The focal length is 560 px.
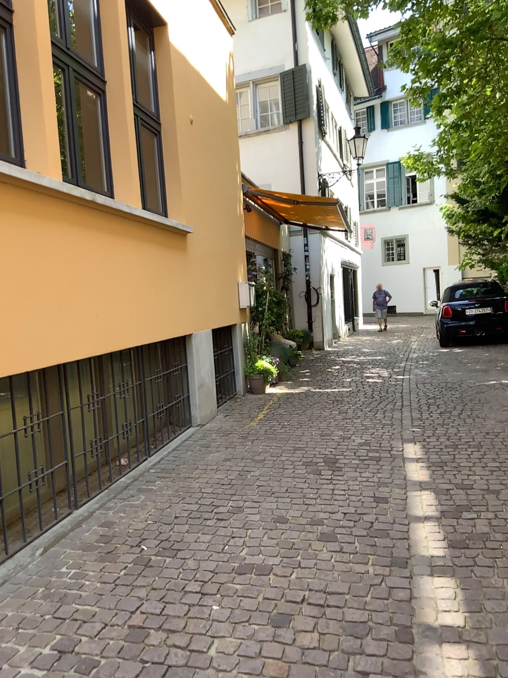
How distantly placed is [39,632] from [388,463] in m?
2.79

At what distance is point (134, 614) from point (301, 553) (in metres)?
0.92

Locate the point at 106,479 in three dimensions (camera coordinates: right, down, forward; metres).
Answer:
(-1.10, 1.05, 4.14)

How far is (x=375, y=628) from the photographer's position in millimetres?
2301

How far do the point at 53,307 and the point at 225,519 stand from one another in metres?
1.63

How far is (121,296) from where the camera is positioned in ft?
13.9

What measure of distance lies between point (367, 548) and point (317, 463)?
1461 millimetres

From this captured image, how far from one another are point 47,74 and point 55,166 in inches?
21.1

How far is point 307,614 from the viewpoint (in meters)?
2.41

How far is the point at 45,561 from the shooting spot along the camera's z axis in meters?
2.95

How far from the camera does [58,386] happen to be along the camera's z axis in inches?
137

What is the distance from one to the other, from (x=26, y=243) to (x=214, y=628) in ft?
7.11

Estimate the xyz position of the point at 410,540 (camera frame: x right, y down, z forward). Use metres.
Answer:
(0.84, 1.10, 3.05)

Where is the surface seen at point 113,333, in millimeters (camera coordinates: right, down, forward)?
(-1021, -24, 4074)

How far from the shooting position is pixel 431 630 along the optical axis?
89.6 inches

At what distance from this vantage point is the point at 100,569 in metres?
2.87

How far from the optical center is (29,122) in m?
3.31

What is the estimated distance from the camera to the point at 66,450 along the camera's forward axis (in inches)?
142
